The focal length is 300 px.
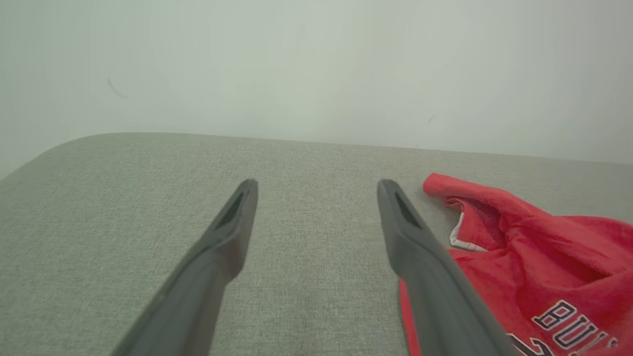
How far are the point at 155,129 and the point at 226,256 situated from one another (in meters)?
0.547

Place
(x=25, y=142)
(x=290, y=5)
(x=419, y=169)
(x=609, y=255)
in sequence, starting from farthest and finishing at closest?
(x=25, y=142) → (x=290, y=5) → (x=419, y=169) → (x=609, y=255)

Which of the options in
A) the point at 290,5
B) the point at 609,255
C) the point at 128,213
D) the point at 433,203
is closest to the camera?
the point at 609,255

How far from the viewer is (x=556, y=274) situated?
203mm

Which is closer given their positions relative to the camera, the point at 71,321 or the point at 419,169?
the point at 71,321

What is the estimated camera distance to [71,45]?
0.461m

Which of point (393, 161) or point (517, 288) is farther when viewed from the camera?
point (393, 161)

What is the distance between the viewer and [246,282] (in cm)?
20.7

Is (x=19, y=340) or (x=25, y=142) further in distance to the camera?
(x=25, y=142)

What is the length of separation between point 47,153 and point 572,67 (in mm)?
863

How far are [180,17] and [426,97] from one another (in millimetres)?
440

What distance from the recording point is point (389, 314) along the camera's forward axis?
19.6cm

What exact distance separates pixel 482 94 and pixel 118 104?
663 mm

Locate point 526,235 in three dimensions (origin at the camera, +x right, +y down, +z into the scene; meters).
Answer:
(0.164, 0.045, 0.230)

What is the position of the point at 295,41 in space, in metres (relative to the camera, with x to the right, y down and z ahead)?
(-0.035, -0.226, 0.488)

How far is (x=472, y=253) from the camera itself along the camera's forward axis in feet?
0.758

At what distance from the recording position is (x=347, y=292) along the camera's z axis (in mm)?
207

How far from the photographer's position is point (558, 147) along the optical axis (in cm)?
62.6

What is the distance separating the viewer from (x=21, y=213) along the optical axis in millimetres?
254

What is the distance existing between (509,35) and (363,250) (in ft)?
1.652

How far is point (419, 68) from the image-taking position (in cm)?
52.5

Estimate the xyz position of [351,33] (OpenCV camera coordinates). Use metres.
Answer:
(0.059, -0.239, 0.489)

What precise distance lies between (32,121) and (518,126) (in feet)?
3.039
